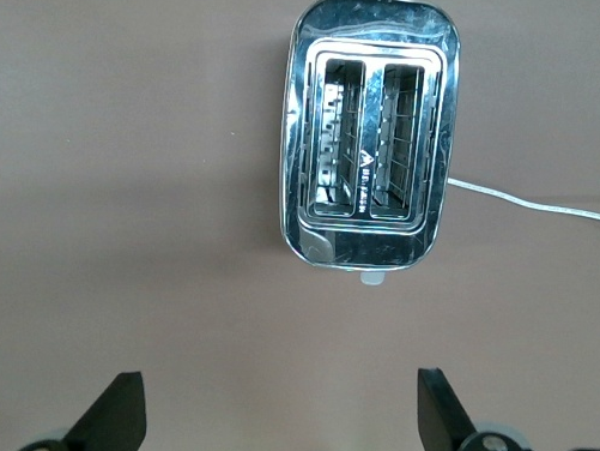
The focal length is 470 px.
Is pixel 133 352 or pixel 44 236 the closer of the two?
pixel 44 236

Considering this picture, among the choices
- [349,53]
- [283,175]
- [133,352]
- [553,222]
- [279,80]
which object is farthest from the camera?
[133,352]

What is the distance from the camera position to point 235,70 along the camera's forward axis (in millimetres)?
574

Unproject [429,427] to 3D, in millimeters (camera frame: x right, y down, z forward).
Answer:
(39, 60, 139)

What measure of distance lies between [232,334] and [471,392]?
0.359 meters

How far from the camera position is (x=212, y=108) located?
0.585m

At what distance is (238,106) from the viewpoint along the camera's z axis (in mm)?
584

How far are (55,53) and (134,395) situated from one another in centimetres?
55.6

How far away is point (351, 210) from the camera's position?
43.9 centimetres

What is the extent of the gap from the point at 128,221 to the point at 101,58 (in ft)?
0.684

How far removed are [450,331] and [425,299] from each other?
0.063 meters

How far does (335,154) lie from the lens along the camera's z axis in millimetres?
507

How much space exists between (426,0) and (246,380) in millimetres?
565

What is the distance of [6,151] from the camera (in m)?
0.598

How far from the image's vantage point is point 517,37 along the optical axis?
1.841ft

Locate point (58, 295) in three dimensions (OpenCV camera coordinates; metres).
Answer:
(-0.333, 0.096, 0.646)

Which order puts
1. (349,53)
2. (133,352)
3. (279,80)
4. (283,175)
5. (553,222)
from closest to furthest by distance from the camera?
(349,53) → (283,175) → (279,80) → (553,222) → (133,352)

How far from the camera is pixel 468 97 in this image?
0.579m

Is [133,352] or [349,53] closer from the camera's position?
[349,53]

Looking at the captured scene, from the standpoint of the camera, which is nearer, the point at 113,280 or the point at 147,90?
the point at 147,90

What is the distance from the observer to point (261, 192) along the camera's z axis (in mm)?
611

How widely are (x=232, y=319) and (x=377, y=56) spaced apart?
1.352 ft

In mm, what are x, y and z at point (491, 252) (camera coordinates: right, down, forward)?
(263, 37, 629)
